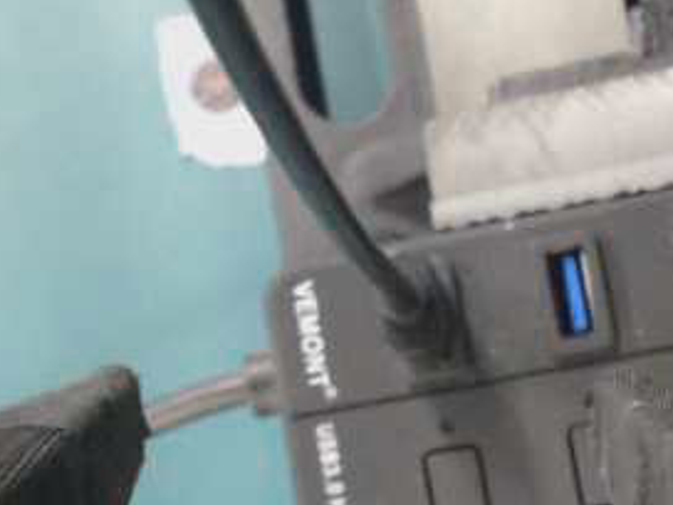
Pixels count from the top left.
(1) camera to the spot at column 557, row 219 distance pls
Give it in m. Number only.
Solution: 0.229
(2) Estimate depth: the spot at column 310, row 40. Give it in m. Number only.
Solution: 0.297
(3) Please compare the spot at column 585, row 466 and the spot at column 80, row 110 and say which is nearer to the camera.
Solution: spot at column 585, row 466
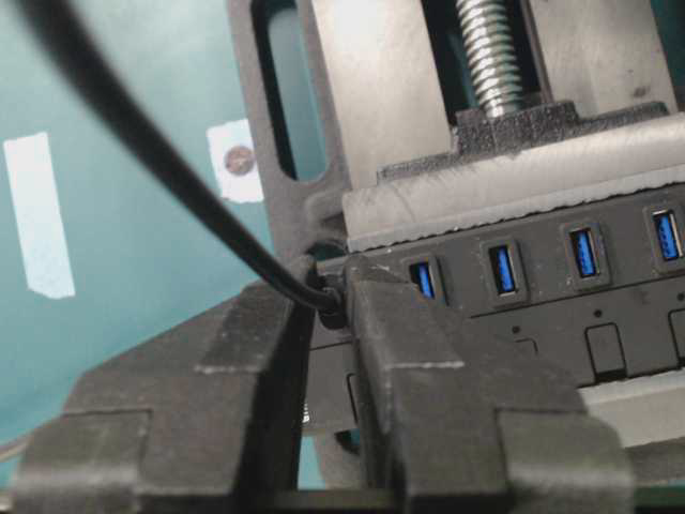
(4) camera to the fixed hub @ column 557, row 277 distance pls
Give it in m. Number only.
Solution: 0.178
(5) Estimate depth: the spot at column 332, row 149. Give it in m. Number only.
Solution: 0.235
(6) Please compare the spot at column 192, row 132 and the spot at column 427, row 34 and say which is nearer to the camera.
Solution: spot at column 427, row 34
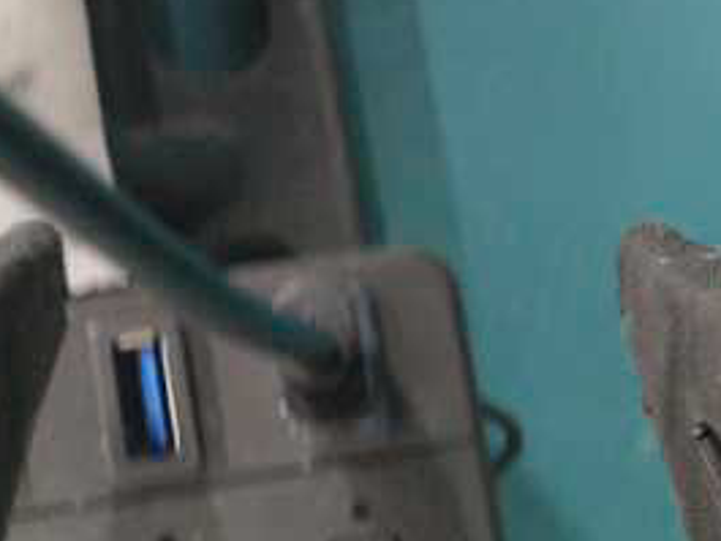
(7) camera to the spot at column 406, row 107 distance pls
Give it in m. Number only.
Solution: 0.251
(8) Estimate depth: the spot at column 469, row 463. Give it in m. Number only.
Solution: 0.190
(9) Please compare the spot at column 716, row 145 and the spot at column 148, row 256 and say which is nearer to the camera.
Solution: spot at column 148, row 256
